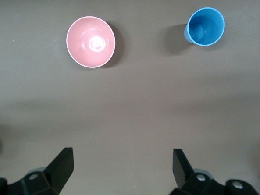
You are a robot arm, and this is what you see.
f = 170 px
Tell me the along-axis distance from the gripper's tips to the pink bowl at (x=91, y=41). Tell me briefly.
Estimated 35.6 centimetres.
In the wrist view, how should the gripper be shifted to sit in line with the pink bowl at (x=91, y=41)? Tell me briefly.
Translate 11.9 centimetres left and 16.3 centimetres up.
